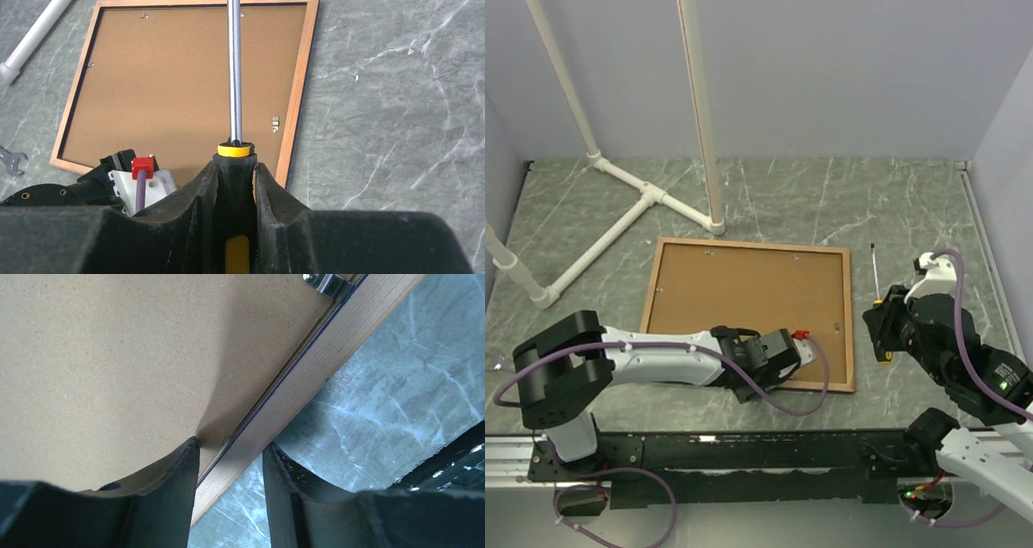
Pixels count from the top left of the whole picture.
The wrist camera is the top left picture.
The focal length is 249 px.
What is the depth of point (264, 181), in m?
0.110
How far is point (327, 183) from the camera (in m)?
0.326
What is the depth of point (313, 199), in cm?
32.8
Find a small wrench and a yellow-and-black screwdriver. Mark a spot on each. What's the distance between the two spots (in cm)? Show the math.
Small wrench: pixel (8, 159), depth ≈ 51.0 cm
Yellow-and-black screwdriver: pixel (233, 68), depth ≈ 11.8 cm
Difference in the image plane ≈ 49.6 cm
Depth difference = 51.0 − 11.8 = 39.2 cm
Total distance = √(difference in the image plane² + depth difference²) = √(49.6² + 39.2²) = 63.2 cm
